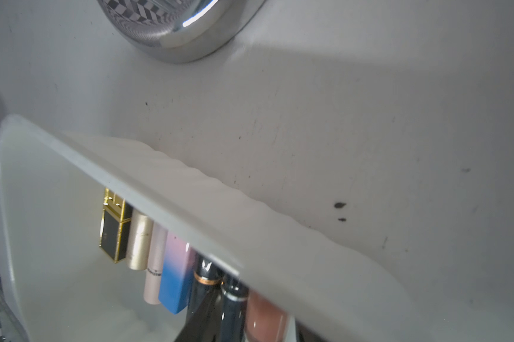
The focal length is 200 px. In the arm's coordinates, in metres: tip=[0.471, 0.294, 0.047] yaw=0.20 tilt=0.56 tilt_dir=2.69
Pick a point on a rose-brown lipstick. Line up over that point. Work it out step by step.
Rose-brown lipstick: at (264, 321)
Where the gripper would land: (269, 267)
Gap right in the picture ≈ 0.006 m, ignoring height (the point only appears left of the landing spot because of the viewpoint)
Gap up in the picture ≈ -0.015 m
Picture right, in the arm's axes = (cos(yaw), sin(yaw)) = (cos(0.20), sin(0.20)) = (0.980, 0.199)
Picture up, in the arm's axes = (-sin(yaw), cos(yaw)) = (-0.199, 0.980)
Move = gap right × picture right + gap up × picture up = 0.006 × (0.980, 0.199) + (-0.015) × (-0.199, 0.980) = (0.009, -0.014) m
New position = tip + move = (0.471, 0.294) + (0.009, -0.014) = (0.480, 0.280) m
Distance to move = √(0.009² + (-0.014)²) = 0.017 m
Lined up before the move (within 0.02 m)? 0.017 < 0.02, so yes
